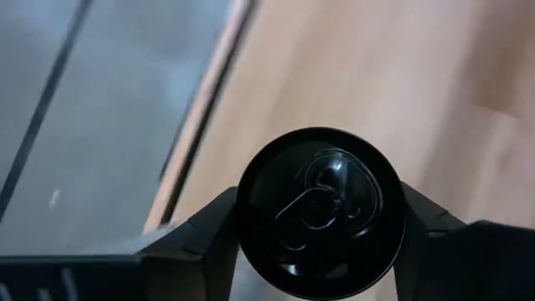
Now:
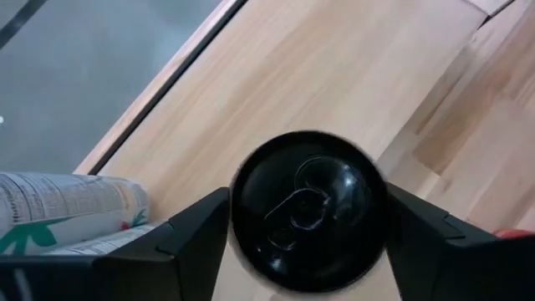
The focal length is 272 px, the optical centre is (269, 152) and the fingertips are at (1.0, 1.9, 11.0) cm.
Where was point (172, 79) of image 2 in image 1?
[207, 104]
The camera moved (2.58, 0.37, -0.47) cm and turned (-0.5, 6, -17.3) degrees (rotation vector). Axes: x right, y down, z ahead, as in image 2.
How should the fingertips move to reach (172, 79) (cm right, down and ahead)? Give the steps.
In image 1: (207, 104)
Lens distortion: small
With the camera's turn undone = (207, 104) rotated by (0.5, -6, 17.3) degrees = (195, 79)
Disparity in x = 195 - 172 = 23 px
Pixels from centre = 195 - 269 = -74 px
Depth = (focal length × move right - pixels from centre × move ahead) / disparity = (272 × 2.58 - (-74) × (-0.47)) / 23 = (701.76 - 34.78) / 23 = 666.98 / 23 = 29.0 cm
Right of the camera = (x - centre x) × depth / focal length = (172 - 269) × 29.0 / 272 = -10.3 cm
Down from the camera = (y - centre y) × depth / focal length = (79 - 152) × 29.0 / 272 = -7.8 cm
From the fingertips = (right, down, depth) - fingertips = (-10.3, -7.8, 29.0) - (1.0, 1.9, 11.0) = (-11.3, -9.7, 18.0) cm
Between the fingers? no
